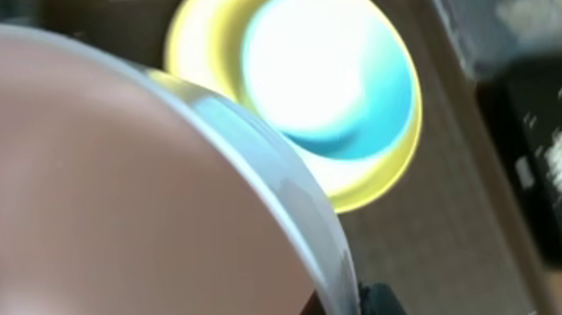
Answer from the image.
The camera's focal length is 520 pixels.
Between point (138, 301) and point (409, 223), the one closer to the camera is point (138, 301).
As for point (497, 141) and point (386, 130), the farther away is point (497, 141).
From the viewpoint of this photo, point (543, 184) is 390mm away.
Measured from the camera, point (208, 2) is 347mm away.
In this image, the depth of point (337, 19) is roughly 377mm.
